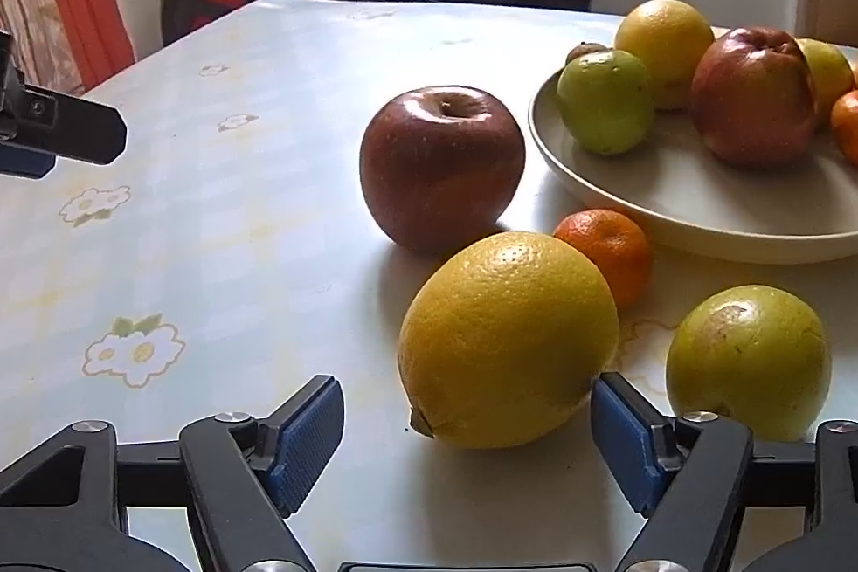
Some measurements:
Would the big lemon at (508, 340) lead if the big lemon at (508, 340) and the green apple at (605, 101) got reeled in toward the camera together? yes
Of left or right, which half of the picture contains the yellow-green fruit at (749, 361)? right
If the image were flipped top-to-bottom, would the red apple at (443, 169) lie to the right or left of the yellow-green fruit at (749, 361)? left
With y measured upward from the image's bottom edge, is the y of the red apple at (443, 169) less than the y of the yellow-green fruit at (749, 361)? no
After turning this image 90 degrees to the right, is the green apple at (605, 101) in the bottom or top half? bottom
